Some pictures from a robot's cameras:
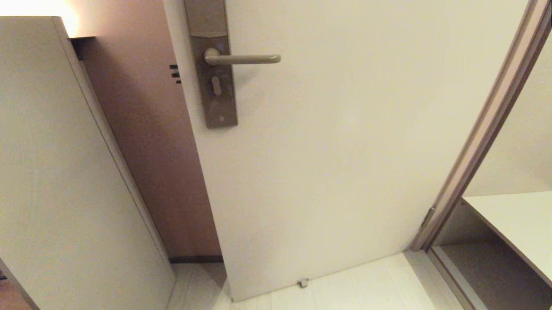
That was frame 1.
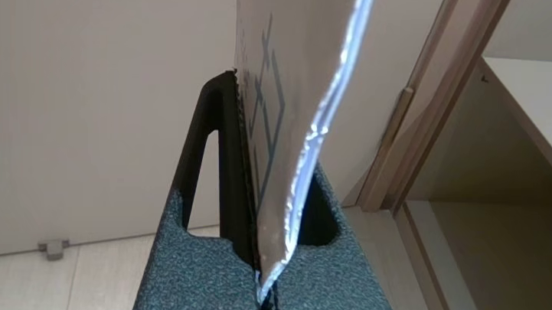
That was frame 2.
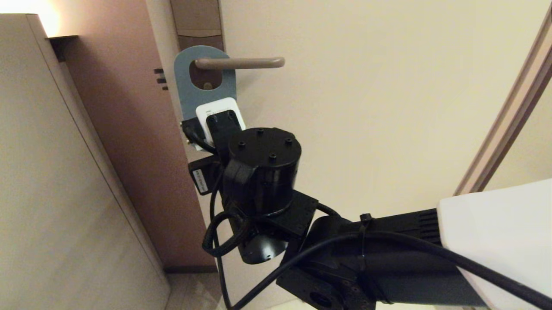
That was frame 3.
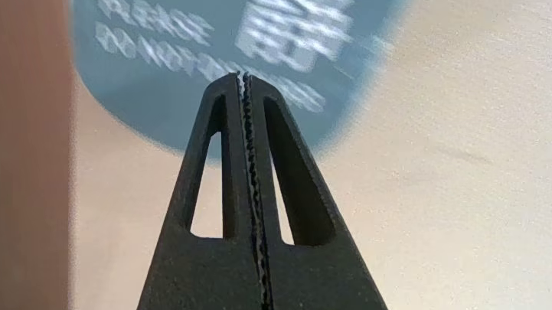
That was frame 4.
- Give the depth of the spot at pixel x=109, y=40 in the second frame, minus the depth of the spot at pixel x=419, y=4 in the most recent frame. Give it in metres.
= 0.384
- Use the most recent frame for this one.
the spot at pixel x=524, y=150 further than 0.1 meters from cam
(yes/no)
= yes
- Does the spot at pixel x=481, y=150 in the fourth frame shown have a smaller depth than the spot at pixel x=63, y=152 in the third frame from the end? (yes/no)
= yes
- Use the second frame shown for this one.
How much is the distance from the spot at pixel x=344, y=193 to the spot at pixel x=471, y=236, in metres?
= 0.239
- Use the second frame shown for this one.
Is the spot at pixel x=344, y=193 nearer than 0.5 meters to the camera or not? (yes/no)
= no
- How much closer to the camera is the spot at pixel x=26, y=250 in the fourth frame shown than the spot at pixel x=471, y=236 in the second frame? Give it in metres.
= 0.277
